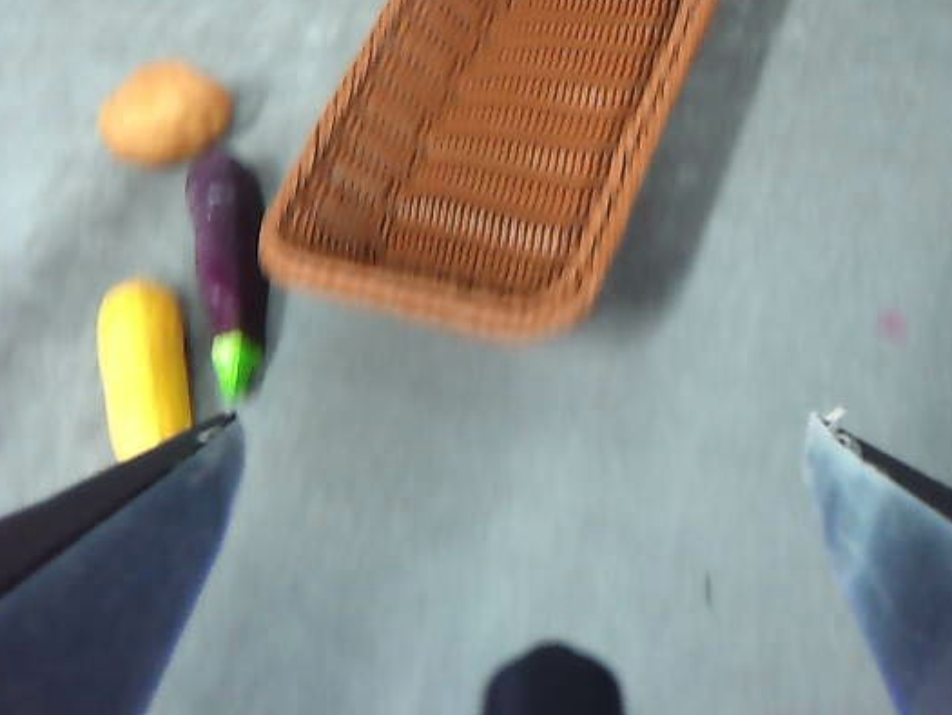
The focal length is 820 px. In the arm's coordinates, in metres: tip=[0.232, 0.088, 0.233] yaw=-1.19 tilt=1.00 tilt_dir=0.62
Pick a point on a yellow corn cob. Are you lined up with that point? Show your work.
Yellow corn cob: pixel (140, 323)
Going straight down, the gripper lands at: (738, 656)
Offset right in the picture ~ -0.306 m
Offset up in the picture ~ 0.181 m
Picture right, in the arm's axes = (cos(yaw), sin(yaw)) = (cos(-1.19), sin(-1.19)) = (0.372, -0.928)
Picture up, in the arm's axes = (-sin(yaw), cos(yaw)) = (0.928, 0.372)
Move = offset right * picture right + offset up * picture up = -0.306 * (0.372, -0.928) + 0.181 * (0.928, 0.372) = (0.054, 0.351) m
Goal = tip + move = (0.232, 0.088) + (0.054, 0.351) = (0.286, 0.439) m
Length of the move = sqrt(0.054**2 + 0.351**2) = 0.355 m
Lined up (within 0.02 m)? 0.355 >= 0.02, so no
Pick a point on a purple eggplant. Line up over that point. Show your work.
Purple eggplant: pixel (225, 202)
Going straight down, the gripper lands at: (738, 656)
Offset right in the picture ~ -0.261 m
Offset up in the picture ~ 0.251 m
Picture right, in the arm's axes = (cos(yaw), sin(yaw)) = (cos(-1.19), sin(-1.19)) = (0.372, -0.928)
Picture up, in the arm's axes = (-sin(yaw), cos(yaw)) = (0.928, 0.372)
Move = offset right * picture right + offset up * picture up = -0.261 * (0.372, -0.928) + 0.251 * (0.928, 0.372) = (0.136, 0.336) m
Goal = tip + move = (0.232, 0.088) + (0.136, 0.336) = (0.368, 0.424) m
Length of the move = sqrt(0.136**2 + 0.336**2) = 0.362 m
Lined up already (within 0.02 m)? 0.362 >= 0.02, so no
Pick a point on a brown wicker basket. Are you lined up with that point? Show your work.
Brown wicker basket: pixel (459, 193)
Going straight down, the gripper lands at: (738, 656)
Offset right in the picture ~ -0.121 m
Offset up in the picture ~ 0.239 m
Picture right, in the arm's axes = (cos(yaw), sin(yaw)) = (cos(-1.19), sin(-1.19)) = (0.372, -0.928)
Picture up, in the arm's axes = (-sin(yaw), cos(yaw)) = (0.928, 0.372)
Move = offset right * picture right + offset up * picture up = -0.121 * (0.372, -0.928) + 0.239 * (0.928, 0.372) = (0.177, 0.201) m
Goal = tip + move = (0.232, 0.088) + (0.177, 0.201) = (0.409, 0.289) m
Length of the move = sqrt(0.177**2 + 0.201**2) = 0.268 m
Lined up (within 0.02 m)? 0.268 >= 0.02, so no
